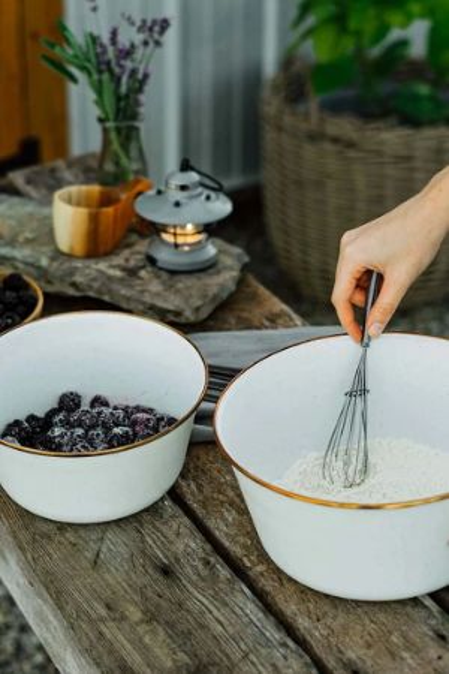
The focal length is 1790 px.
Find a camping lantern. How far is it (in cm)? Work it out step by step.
Position in the image: (183, 219)
Edges: (174, 270), (187, 159)
Apparent size = sqrt((187 - 174)^2 + (270 - 159)^2) = 112 px
Physical size ≈ 14.3 cm
Depth = focal length * physical size / apparent size = 1790 * 14.3 / 112 = 228.5 cm
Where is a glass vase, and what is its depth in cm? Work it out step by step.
Position in the image: (121, 153)
Edges: (118, 183), (124, 122)
Apparent size = sqrt((124 - 118)^2 + (183 - 122)^2) = 61 px
Physical size ≈ 8.5 cm
Depth = focal length * physical size / apparent size = 1790 * 8.5 / 61 = 249.4 cm
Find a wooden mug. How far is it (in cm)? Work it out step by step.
Position in the image: (93, 216)
Edges: (54, 238), (150, 184)
Apparent size = sqrt((150 - 54)^2 + (238 - 184)^2) = 110 px
Physical size ≈ 14.3 cm
Depth = focal length * physical size / apparent size = 1790 * 14.3 / 110 = 232.7 cm
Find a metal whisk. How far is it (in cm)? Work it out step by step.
Position in the image: (352, 418)
Edges: (341, 486), (374, 271)
Apparent size = sqrt((374 - 341)^2 + (486 - 271)^2) = 218 px
Physical size ≈ 23.3 cm
Depth = focal length * physical size / apparent size = 1790 * 23.3 / 218 = 191.3 cm
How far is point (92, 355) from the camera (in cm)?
203.8
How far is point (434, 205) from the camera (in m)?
1.901
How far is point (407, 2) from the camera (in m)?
3.058
